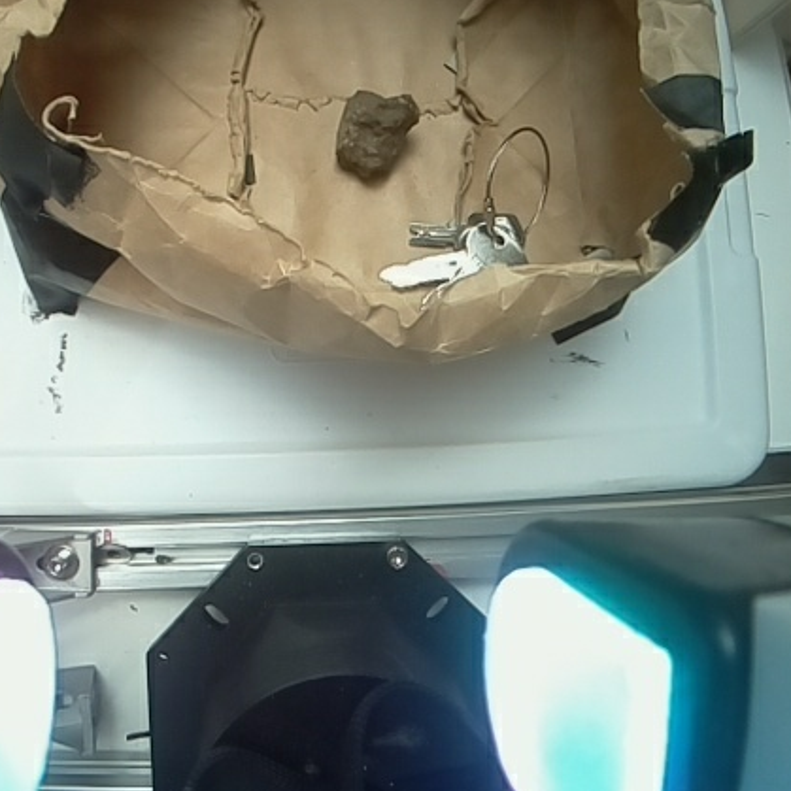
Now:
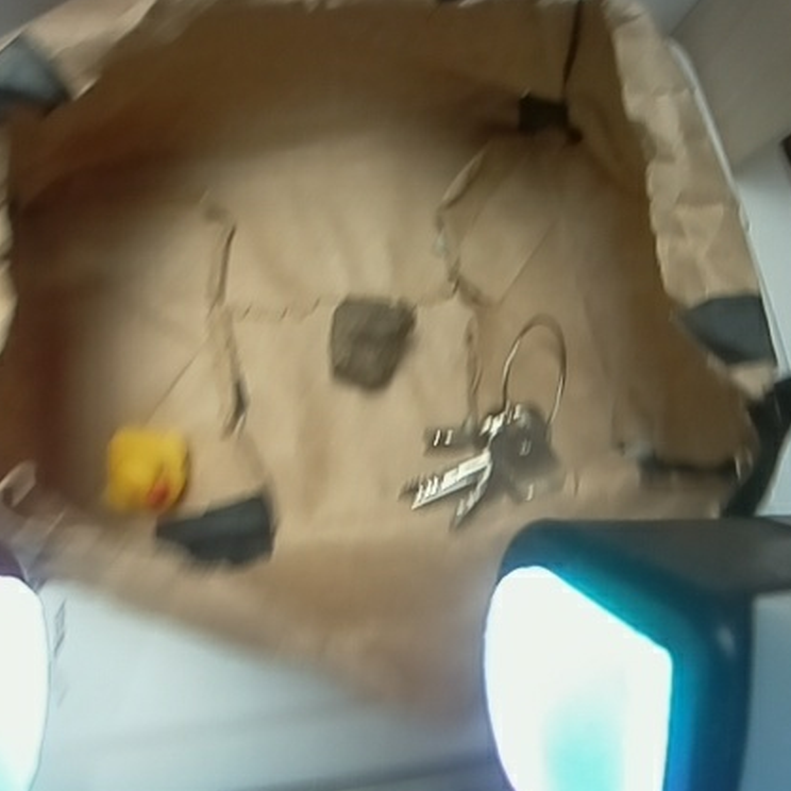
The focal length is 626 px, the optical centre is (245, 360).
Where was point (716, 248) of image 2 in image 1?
[689, 37]
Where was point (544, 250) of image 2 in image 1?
[547, 81]
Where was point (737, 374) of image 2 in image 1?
[686, 132]
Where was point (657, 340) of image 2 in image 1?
[633, 167]
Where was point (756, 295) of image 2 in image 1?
[716, 80]
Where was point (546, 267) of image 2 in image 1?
[546, 96]
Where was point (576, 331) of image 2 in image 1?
[563, 158]
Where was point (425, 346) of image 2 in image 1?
[424, 150]
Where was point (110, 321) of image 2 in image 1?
[137, 89]
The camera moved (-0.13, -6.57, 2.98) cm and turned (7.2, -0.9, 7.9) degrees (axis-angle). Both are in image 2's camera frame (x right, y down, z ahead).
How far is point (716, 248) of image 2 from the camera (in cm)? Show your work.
Match in image 1: (689, 37)
Lens distortion: too large to triangulate
Depth ≈ 16.3 cm
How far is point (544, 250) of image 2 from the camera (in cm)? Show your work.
Match in image 1: (547, 81)
Lens distortion: too large to triangulate
Depth ≈ 27.0 cm
